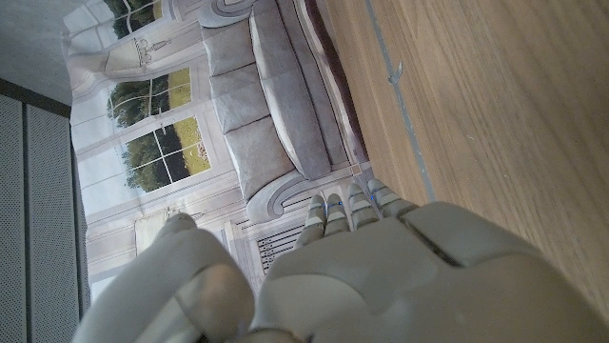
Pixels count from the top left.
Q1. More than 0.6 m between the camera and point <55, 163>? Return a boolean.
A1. True

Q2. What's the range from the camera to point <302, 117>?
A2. 0.592 m

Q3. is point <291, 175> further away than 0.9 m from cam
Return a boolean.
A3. False

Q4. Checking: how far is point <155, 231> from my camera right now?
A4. 0.606 m

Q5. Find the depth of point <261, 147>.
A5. 0.600 m

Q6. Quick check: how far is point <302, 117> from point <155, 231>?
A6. 0.514 m

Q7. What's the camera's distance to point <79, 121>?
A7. 0.664 m

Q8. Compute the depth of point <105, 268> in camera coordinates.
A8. 0.593 m

